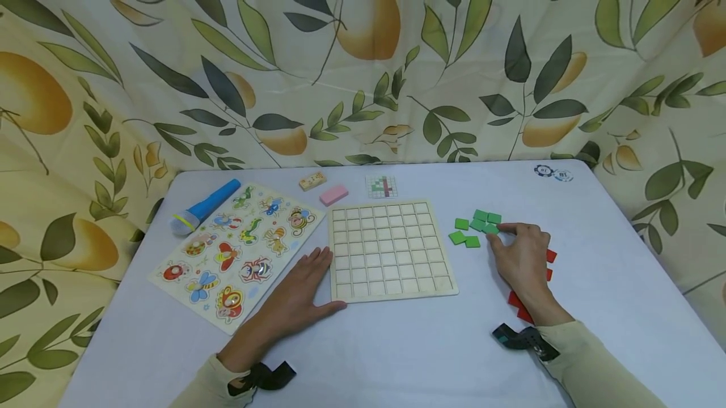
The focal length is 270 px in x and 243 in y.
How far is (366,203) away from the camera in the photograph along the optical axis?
596 millimetres

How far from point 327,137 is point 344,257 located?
28.5 cm

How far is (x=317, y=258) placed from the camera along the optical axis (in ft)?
1.683

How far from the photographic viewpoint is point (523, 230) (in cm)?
47.2

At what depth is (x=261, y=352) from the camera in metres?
0.397

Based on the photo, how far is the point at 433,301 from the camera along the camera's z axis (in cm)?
46.3

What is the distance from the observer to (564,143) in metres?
0.610

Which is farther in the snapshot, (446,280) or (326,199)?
(326,199)

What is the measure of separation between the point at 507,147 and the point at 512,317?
398 millimetres

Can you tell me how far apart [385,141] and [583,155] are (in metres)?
0.491

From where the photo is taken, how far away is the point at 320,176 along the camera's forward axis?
2.100ft

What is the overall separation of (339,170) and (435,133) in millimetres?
235

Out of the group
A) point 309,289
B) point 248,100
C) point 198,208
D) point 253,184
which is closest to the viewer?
point 309,289

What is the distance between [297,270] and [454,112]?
1.465 feet

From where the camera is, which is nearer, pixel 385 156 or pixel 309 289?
pixel 309 289

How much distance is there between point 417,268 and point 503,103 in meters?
0.381

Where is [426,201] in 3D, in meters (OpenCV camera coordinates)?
(0.165, -0.007, 0.595)

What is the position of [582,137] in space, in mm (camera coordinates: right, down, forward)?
(518, -168, 611)

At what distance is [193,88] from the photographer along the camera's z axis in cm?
47.9

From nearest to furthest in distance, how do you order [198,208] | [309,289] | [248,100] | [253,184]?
1. [309,289]
2. [248,100]
3. [198,208]
4. [253,184]

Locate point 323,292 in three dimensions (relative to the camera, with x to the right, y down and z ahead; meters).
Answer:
(-0.050, 0.176, 0.488)

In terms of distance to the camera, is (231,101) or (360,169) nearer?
(231,101)

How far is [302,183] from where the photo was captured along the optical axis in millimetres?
628
